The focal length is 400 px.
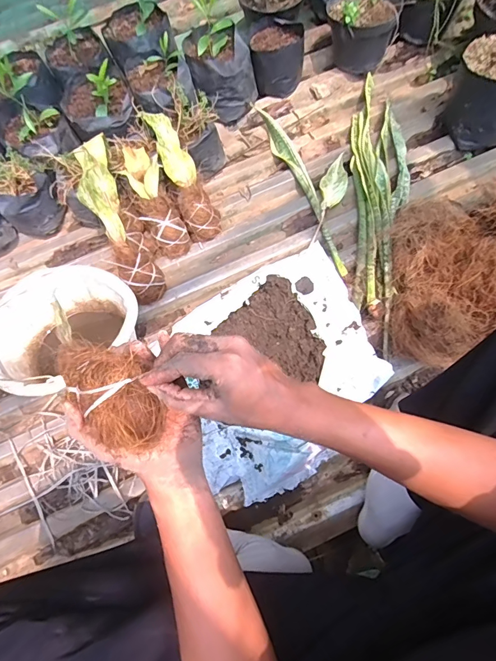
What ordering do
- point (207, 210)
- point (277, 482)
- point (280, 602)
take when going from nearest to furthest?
1. point (280, 602)
2. point (277, 482)
3. point (207, 210)

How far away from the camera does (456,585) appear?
44.1 centimetres

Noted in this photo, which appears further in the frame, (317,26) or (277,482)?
(317,26)

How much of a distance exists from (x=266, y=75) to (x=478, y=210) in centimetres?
58.6

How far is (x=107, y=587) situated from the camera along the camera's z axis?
420 mm

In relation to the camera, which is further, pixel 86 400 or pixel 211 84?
pixel 211 84

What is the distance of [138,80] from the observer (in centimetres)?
92.2

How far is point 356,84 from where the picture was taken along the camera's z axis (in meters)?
1.01

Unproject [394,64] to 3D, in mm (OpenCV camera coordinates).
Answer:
(373, -677, 1023)

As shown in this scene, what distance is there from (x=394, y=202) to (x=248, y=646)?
81.7 centimetres

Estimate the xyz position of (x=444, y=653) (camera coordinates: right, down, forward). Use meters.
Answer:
(0.210, 0.345, 0.428)

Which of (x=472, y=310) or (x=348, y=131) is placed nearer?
(x=472, y=310)

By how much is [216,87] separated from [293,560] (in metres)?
0.96

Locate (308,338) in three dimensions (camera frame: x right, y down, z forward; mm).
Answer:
(111, 14, 735)

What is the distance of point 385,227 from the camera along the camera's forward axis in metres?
0.81

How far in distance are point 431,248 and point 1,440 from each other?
0.90m

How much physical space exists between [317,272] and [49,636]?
0.64 m

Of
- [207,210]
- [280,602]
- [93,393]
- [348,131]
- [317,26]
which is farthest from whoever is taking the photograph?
[317,26]

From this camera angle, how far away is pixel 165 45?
859 mm

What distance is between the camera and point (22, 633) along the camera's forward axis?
1.082 feet

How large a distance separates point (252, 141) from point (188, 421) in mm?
803

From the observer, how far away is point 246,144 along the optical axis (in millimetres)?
981

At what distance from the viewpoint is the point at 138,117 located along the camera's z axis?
88.7 cm
